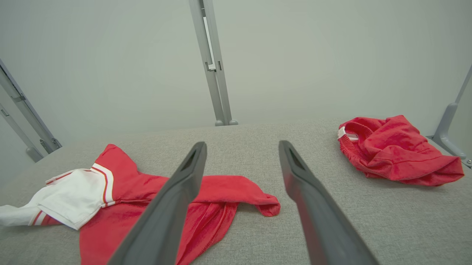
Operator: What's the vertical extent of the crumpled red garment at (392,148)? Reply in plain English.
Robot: Its top is 5.3 centimeters up.
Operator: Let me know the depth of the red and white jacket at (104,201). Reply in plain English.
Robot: Around 28.4 centimeters.
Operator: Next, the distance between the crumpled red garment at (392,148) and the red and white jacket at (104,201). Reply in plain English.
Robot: That's roughly 46.6 centimeters.
